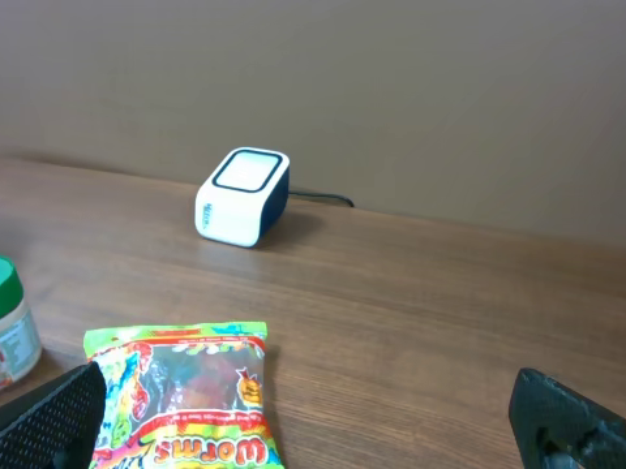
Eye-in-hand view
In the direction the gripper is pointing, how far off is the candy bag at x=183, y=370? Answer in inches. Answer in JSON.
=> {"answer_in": 5.9}
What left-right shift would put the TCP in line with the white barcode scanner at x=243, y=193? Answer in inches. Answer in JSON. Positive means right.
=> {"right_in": -3.1}
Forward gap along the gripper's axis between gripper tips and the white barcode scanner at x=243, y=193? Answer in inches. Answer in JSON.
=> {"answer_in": 15.9}
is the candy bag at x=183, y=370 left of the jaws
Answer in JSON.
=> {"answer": true}
